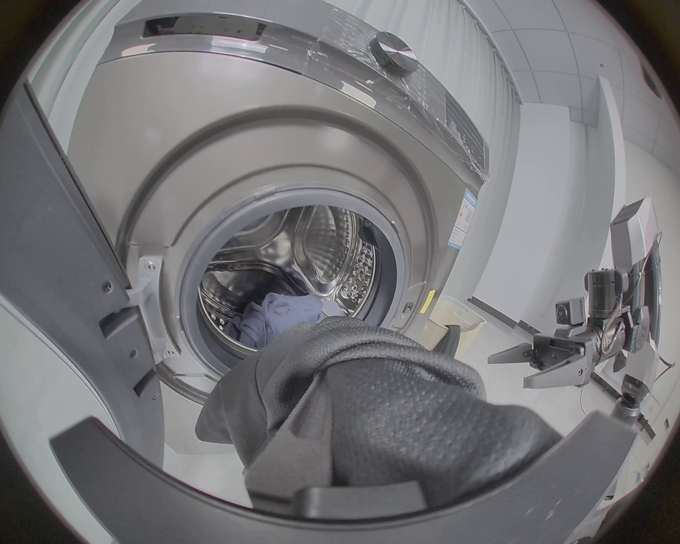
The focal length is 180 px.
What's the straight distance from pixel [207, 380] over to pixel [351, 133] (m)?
0.364 metres

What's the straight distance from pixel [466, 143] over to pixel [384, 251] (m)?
0.232 metres

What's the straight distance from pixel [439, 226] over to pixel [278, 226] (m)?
0.361 metres

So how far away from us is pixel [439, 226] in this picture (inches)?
10.9 inches

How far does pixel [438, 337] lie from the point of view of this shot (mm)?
556 millimetres

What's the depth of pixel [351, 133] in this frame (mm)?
162 millimetres

